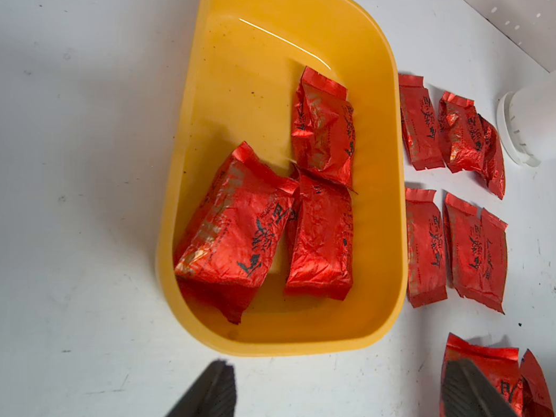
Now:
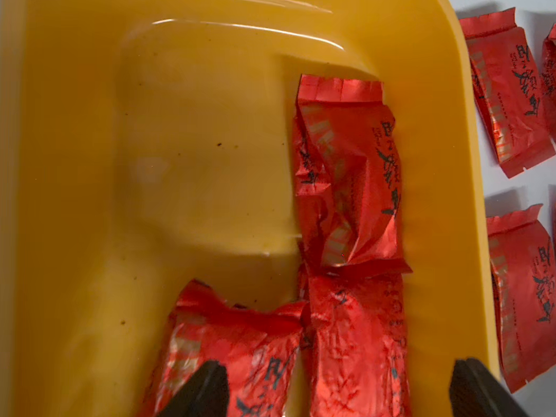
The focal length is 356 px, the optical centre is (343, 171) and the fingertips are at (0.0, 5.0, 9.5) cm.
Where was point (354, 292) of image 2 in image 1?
[325, 190]
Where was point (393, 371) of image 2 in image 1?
[344, 242]
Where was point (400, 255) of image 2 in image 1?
[351, 184]
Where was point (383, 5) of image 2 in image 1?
[354, 42]
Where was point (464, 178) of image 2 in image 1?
[393, 143]
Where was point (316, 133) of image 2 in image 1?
[310, 99]
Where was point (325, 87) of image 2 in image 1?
[316, 79]
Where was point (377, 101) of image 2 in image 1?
[343, 98]
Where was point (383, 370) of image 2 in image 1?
[339, 238]
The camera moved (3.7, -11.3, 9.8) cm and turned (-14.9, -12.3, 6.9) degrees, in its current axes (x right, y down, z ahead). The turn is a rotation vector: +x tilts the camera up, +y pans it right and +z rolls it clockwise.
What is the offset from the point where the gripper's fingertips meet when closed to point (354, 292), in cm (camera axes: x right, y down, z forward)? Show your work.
In image 1: (325, 190)
Lens distortion: small
Without the rotation = (325, 190) rotated by (14.9, 12.3, -6.9) degrees = (399, 93)
Disparity in y = 93 - 292 = -199 px
Pixels from centre = 93 - 171 = -78 px
Depth = (focal length * move down - pixels from centre * move ahead) / disparity = (356 * (-11.3) - (-78) * 9.8) / (-199) = (-4022.8 - (-764.4)) / (-199) = -3258.4 / (-199) = 16.4 cm
Right of the camera ≈ 0.5 cm
Down from the camera ≈ 5.2 cm
Offset = (right, down, depth) - fingertips = (0.5, 5.2, 16.4) - (0.0, 5.0, 9.5) = (0.5, 0.2, 6.9) cm
Between the fingers? no
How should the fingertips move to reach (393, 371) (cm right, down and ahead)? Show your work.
In image 1: (344, 242)
Lens distortion: small
Without the rotation = (344, 242) rotated by (14.9, 12.3, -6.9) degrees = (424, 144)
Disparity in y = 144 - 371 = -227 px
Pixels from centre = 144 - 171 = -27 px
Depth = (focal length * move down - pixels from centre * move ahead) / disparity = (356 * (-11.3) - (-27) * 9.8) / (-227) = (-4022.8 - (-264.6)) / (-227) = -3758.2 / (-227) = 16.6 cm
Right of the camera ≈ 2.3 cm
Down from the camera ≈ 8.7 cm
Offset = (right, down, depth) - fingertips = (2.3, 8.7, 16.6) - (0.0, 5.0, 9.5) = (2.3, 3.7, 7.1) cm
Between the fingers? no
